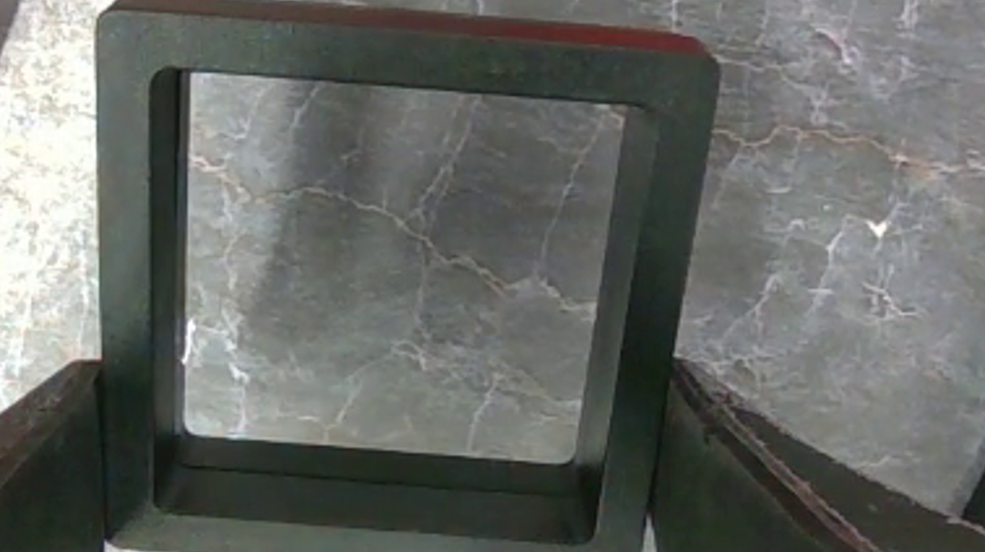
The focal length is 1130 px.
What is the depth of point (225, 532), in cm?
14.3
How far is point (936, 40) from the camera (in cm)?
17.0
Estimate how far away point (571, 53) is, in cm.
12.4
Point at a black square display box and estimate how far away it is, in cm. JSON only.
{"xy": [220, 498], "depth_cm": 14.5}
